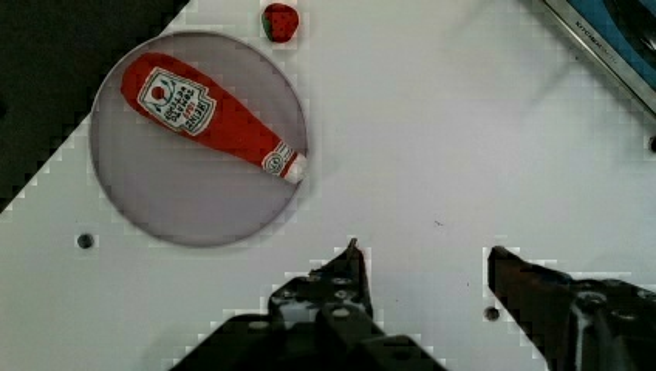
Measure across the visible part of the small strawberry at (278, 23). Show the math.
Physical span ≈ 4.1 cm
Opposite edges: (263, 23), (297, 23)
Span in pixels = 297 - 263 = 34 px
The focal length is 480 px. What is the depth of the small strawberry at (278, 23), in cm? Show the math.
Distance from the camera = focal length · physical span / span in pixels = 480 · 4.1 / 34 = 57.9 cm
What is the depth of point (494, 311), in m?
0.581
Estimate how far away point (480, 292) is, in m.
0.581
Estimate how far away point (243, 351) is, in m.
0.093
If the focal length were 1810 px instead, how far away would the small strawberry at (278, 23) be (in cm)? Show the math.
Distance from the camera = focal length · physical span / span in pixels = 1810 · 4.1 / 34 = 218.3 cm
